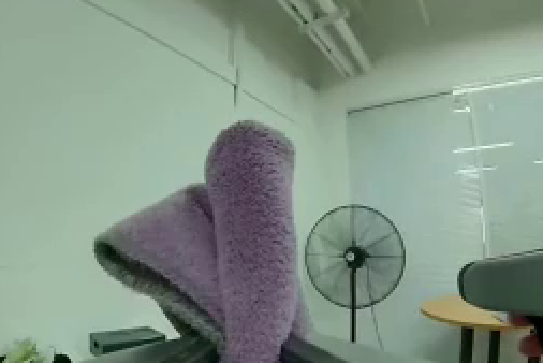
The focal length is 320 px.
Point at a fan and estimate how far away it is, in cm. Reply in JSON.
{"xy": [355, 250], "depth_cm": 228.7}
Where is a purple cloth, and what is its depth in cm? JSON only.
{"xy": [211, 250], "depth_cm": 10.1}
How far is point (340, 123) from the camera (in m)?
2.813
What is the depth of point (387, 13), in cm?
259.4
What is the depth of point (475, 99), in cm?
217.4
